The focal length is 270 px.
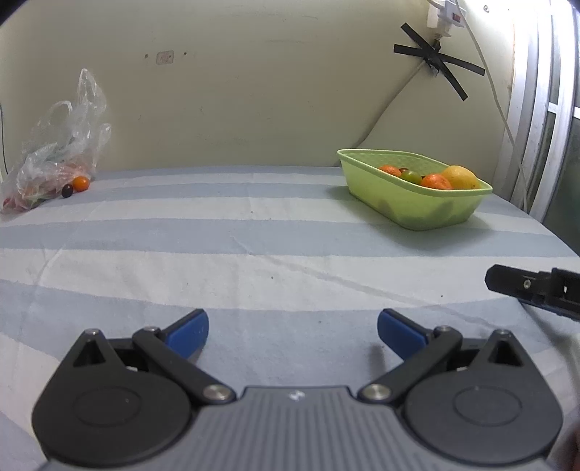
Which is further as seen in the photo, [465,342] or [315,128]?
[315,128]

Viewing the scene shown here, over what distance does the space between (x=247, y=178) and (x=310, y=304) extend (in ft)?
0.910

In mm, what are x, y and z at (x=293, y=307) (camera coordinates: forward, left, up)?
(179, 2, -39)

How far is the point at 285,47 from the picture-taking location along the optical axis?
0.377 meters

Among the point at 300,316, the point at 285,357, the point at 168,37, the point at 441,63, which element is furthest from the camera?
the point at 441,63

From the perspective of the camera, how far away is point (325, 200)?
0.334m

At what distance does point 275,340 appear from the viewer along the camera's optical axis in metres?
0.155

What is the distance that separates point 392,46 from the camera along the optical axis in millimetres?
380

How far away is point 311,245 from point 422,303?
0.108 metres

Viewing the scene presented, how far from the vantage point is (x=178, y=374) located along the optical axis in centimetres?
6.4

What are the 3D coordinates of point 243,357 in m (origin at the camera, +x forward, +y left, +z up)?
(0.143, 0.030, -0.062)

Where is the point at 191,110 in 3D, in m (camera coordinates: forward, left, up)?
(0.420, 0.190, 0.251)

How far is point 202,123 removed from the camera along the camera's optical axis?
1.432ft

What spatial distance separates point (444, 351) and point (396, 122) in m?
0.507

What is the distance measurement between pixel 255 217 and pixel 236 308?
5.10 inches

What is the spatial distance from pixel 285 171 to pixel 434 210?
26.8 centimetres

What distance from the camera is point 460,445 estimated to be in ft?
0.117

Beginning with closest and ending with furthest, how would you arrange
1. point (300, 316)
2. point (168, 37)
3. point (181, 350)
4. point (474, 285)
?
1. point (181, 350)
2. point (300, 316)
3. point (474, 285)
4. point (168, 37)

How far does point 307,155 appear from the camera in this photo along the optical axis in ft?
1.623

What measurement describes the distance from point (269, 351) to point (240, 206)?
0.651ft

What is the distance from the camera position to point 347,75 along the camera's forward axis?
413mm

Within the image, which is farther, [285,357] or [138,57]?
[138,57]
